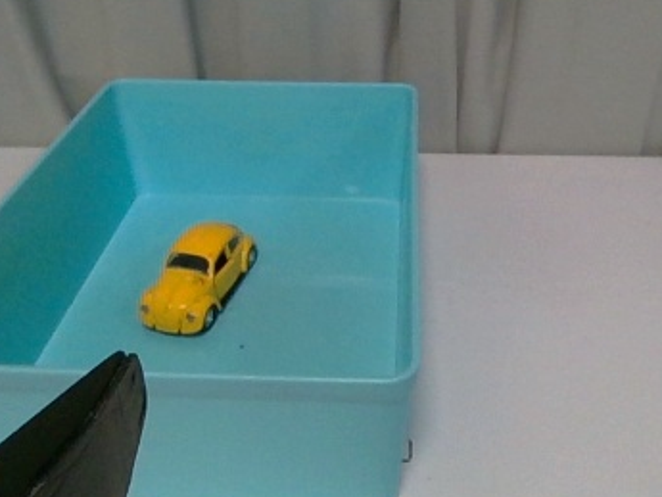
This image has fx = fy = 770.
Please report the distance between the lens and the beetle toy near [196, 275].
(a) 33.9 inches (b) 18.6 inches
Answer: b
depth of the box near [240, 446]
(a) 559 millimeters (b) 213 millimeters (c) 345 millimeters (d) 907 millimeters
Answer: c
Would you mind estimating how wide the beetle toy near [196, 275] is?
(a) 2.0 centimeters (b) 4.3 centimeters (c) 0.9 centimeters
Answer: b
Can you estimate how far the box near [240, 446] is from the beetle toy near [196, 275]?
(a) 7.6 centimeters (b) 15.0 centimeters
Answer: b
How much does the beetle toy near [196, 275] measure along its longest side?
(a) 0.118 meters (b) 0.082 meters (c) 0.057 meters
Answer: b
